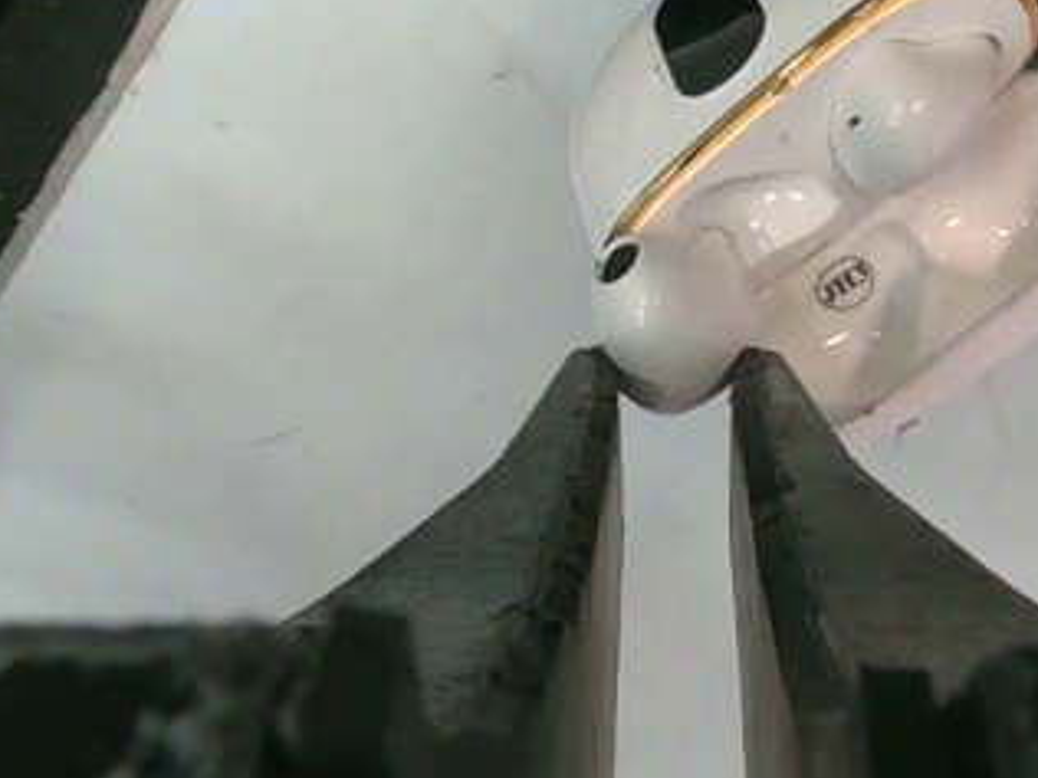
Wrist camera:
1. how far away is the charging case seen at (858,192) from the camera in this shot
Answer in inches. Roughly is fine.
Roughly 5in from the viewpoint.
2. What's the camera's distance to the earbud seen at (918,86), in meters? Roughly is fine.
It's about 0.14m away.
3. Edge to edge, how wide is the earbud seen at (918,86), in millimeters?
That'd be about 14mm.
